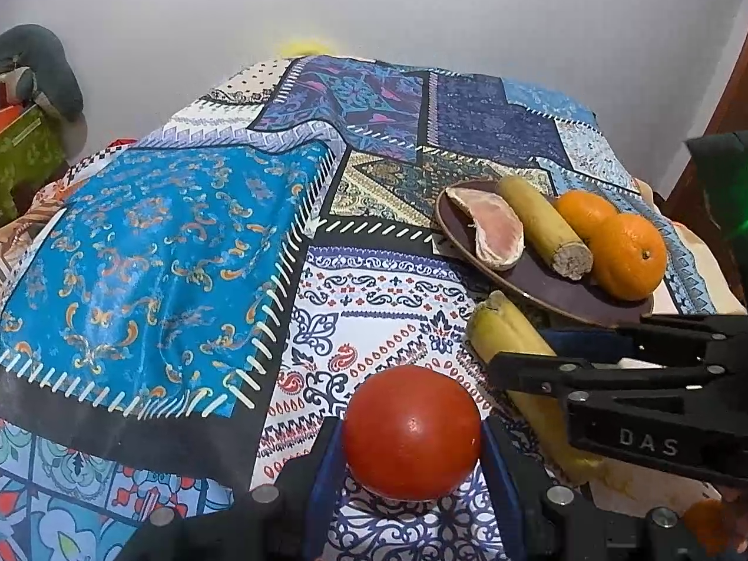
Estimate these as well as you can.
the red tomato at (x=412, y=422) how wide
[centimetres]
4.4
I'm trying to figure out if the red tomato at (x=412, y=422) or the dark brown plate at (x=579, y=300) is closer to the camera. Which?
red tomato
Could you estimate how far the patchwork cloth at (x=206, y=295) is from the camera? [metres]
0.188
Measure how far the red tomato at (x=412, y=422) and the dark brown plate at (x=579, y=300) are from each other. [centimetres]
19.1
